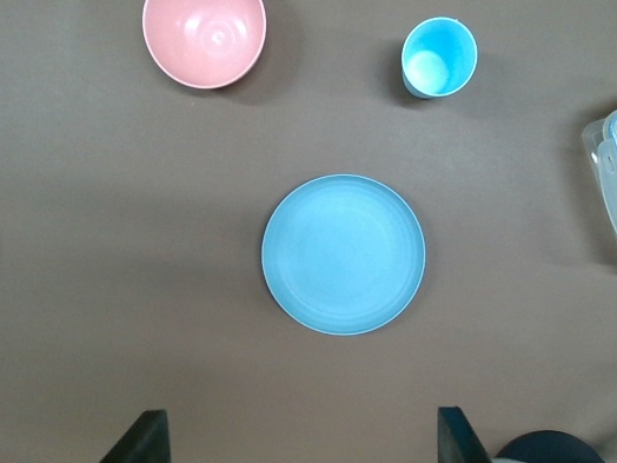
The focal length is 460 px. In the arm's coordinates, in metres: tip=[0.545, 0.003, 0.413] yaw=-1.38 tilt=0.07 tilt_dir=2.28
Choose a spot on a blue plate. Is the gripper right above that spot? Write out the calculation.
Blue plate: pixel (344, 249)
Spot straight below the gripper: (342, 246)
Error right in the image ≈ 0.003 m
Error up in the image ≈ -0.003 m
Image right, in the arm's axes = (cos(yaw), sin(yaw)) = (cos(-1.38), sin(-1.38)) = (0.190, -0.982)
Image up, in the arm's axes = (-sin(yaw), cos(yaw)) = (0.982, 0.190)
Move = error right × image right + error up × image up = 0.003 × (0.190, -0.982) + (-0.003) × (0.982, 0.190) = (-0.002, -0.004) m
Goal = tip + move = (0.545, 0.003) + (-0.002, -0.004) = (0.543, -0.001) m
Distance to move = √((-0.002)² + (-0.004)²) = 0.004 m
Lined up (within 0.02 m)? 0.004 < 0.02, so yes
